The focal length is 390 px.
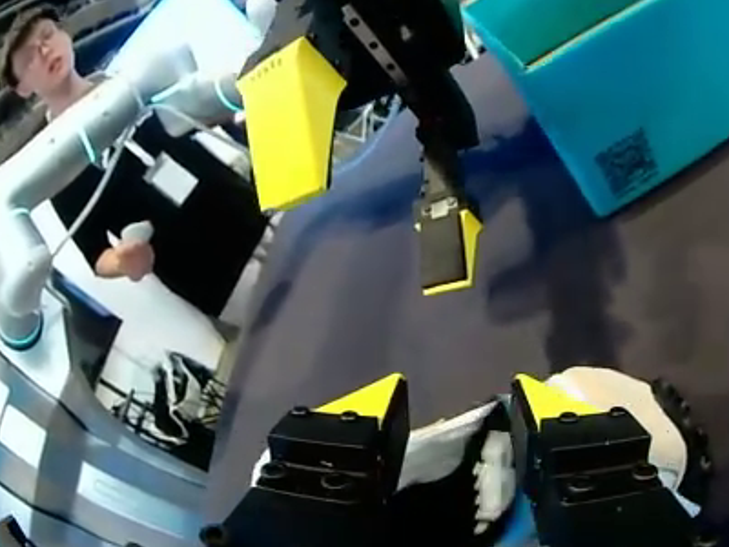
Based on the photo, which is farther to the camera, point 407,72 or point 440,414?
point 440,414

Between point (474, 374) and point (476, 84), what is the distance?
53.4 cm

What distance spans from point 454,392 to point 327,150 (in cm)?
24.3

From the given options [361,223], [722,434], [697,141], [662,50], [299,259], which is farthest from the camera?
[299,259]

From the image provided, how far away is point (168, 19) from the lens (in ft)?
4.58

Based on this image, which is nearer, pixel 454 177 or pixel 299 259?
pixel 454 177

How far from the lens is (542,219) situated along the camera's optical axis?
12.24 inches

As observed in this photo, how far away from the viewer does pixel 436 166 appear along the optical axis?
0.596 feet

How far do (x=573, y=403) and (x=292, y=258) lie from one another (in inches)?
27.51

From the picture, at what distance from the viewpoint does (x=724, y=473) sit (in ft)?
0.36

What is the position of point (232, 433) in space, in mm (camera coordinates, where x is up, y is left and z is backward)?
(-247, 218, -543)

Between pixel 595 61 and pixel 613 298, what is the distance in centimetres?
15.9

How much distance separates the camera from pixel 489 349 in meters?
0.28

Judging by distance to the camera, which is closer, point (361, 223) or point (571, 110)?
point (571, 110)

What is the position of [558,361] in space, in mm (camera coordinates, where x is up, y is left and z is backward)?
(-63, -127, -229)

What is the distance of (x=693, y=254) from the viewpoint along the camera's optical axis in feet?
0.60

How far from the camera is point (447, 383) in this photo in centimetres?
29.5

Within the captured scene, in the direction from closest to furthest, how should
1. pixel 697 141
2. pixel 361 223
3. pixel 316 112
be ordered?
pixel 316 112, pixel 697 141, pixel 361 223

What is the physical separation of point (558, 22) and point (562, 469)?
59.3 cm

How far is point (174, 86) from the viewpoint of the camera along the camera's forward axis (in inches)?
20.41

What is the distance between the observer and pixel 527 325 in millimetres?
266

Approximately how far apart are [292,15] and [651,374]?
0.807 ft

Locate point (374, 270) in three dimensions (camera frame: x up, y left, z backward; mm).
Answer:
(3, -13, -485)
